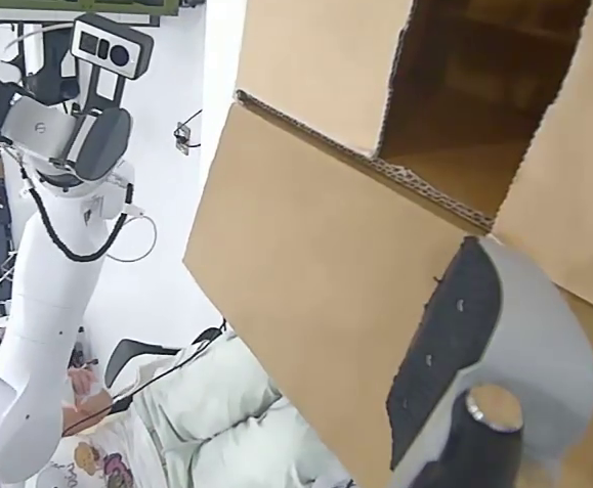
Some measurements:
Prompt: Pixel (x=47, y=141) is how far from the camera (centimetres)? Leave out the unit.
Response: 36.1

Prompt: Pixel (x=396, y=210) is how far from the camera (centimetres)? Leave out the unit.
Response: 21.3

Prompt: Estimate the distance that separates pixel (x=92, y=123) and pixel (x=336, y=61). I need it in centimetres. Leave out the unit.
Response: 20.8

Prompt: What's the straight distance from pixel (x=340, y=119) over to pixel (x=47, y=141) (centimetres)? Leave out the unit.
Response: 25.4

